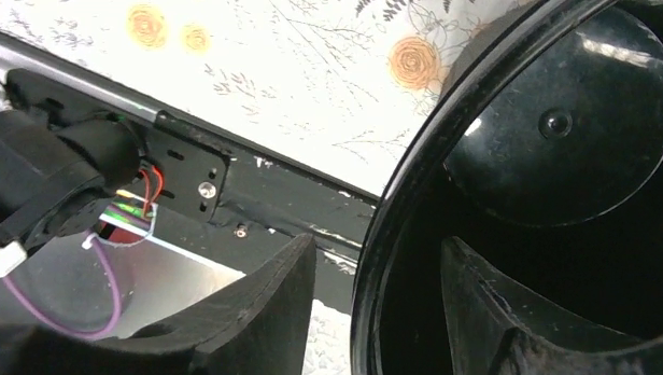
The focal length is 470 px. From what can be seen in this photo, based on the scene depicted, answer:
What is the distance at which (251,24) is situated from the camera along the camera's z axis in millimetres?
369

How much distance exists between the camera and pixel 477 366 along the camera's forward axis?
8.8cm

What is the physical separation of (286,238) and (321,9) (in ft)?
0.661

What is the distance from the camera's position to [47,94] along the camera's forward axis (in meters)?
0.422

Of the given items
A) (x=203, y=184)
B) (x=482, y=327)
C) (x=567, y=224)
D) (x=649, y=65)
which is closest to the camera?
(x=482, y=327)

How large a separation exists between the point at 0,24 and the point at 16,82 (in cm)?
4.7

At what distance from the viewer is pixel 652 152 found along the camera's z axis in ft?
1.118

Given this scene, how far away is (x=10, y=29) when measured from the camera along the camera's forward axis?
413 mm

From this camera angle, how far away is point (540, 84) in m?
0.340

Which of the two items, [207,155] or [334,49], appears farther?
[207,155]

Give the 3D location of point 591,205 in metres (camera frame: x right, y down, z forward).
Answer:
(0.217, 0.015, 0.367)

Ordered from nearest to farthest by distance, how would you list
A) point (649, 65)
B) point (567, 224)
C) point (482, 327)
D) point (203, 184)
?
point (482, 327)
point (649, 65)
point (567, 224)
point (203, 184)

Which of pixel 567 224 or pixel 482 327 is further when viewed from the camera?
pixel 567 224

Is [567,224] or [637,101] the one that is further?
[567,224]

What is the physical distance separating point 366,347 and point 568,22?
96 mm

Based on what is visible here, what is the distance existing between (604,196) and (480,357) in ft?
1.118

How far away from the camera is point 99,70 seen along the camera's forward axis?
41.1 cm

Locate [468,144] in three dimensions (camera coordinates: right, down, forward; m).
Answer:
(0.112, -0.035, 0.370)

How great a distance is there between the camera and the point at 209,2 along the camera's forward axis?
1.214 feet

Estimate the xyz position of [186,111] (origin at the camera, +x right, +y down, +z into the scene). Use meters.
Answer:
(-0.121, -0.064, 0.409)

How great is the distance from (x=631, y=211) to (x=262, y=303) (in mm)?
360

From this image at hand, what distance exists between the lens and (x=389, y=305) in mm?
136

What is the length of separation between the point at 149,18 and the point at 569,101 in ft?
1.104
